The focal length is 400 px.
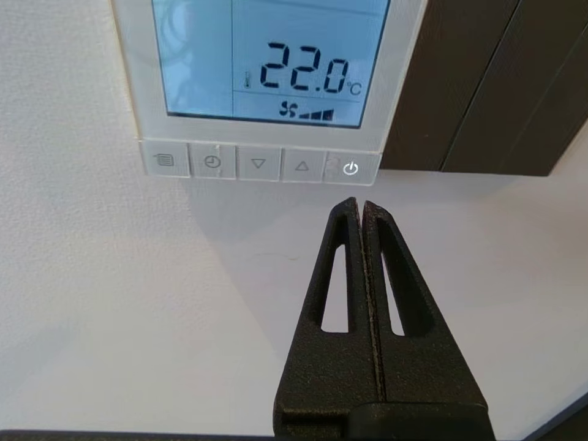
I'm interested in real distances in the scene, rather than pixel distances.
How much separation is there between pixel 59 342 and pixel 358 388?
230 millimetres

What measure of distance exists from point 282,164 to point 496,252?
14.2cm

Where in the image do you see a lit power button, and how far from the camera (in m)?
(351, 168), 0.149 m

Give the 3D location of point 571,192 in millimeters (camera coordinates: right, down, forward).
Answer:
(140, -14, 189)

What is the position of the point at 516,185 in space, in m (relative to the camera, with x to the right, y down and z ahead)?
(0.107, -0.017, 0.183)

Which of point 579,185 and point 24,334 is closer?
point 579,185

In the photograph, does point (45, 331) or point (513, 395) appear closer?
point (45, 331)

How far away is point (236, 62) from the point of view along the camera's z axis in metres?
0.122

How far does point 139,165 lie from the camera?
16.5 cm

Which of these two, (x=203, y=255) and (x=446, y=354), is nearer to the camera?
(x=446, y=354)

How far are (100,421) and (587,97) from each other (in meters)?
0.377

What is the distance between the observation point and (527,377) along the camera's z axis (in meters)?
0.335

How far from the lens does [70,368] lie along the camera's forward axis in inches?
10.37

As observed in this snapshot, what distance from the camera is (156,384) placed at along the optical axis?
287mm

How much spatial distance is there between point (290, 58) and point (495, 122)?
0.083 m

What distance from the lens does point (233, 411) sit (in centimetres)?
32.9

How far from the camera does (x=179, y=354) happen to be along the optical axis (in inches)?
10.34

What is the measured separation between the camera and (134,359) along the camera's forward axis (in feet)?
0.863
